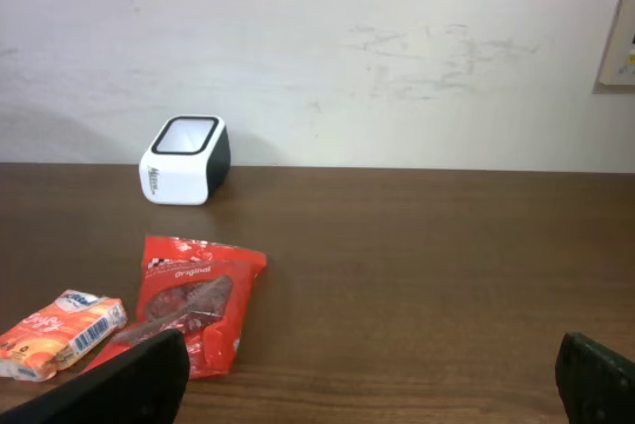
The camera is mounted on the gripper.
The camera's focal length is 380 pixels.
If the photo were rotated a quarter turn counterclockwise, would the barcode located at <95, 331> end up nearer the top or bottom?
Bottom
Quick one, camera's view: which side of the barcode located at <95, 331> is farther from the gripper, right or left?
Left
